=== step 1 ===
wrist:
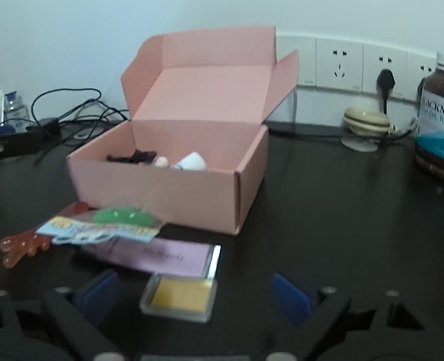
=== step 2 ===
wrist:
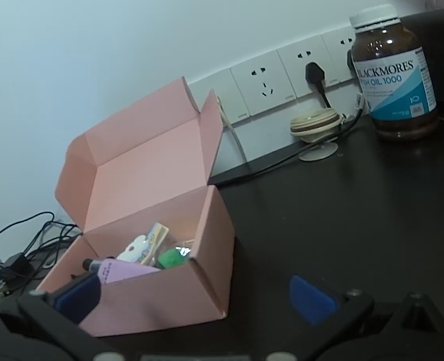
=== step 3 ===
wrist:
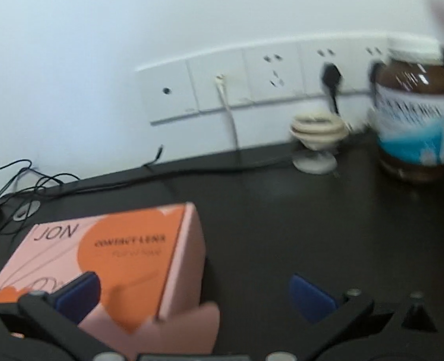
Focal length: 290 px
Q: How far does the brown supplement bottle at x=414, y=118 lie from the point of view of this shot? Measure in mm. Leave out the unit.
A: 253
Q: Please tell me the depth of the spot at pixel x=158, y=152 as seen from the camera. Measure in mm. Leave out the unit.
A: 484
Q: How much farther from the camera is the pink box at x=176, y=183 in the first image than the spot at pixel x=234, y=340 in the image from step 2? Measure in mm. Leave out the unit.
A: 60
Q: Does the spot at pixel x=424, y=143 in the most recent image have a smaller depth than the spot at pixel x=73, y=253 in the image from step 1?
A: no
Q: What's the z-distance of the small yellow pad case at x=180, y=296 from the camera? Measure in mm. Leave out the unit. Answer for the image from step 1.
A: 177
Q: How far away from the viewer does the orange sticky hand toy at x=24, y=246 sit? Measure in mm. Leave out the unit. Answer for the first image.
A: 210
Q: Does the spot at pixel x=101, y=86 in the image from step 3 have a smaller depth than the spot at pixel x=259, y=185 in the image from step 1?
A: no
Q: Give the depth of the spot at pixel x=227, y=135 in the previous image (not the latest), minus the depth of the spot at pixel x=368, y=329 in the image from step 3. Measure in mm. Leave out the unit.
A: 414
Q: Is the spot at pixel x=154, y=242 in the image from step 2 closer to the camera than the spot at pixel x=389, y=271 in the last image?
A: no
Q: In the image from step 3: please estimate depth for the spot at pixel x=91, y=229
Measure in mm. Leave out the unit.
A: 226
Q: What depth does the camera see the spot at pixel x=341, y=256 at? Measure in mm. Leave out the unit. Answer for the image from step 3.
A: 230
